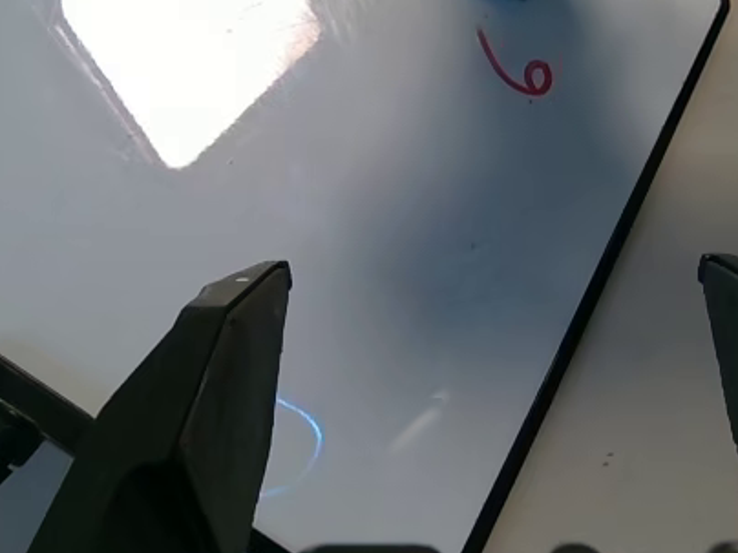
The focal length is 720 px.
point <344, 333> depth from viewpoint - 200 mm.
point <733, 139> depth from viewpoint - 261 mm.
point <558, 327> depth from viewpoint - 220 mm.
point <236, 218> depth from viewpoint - 202 mm.
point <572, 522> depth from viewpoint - 188 mm.
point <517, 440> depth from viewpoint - 204 mm.
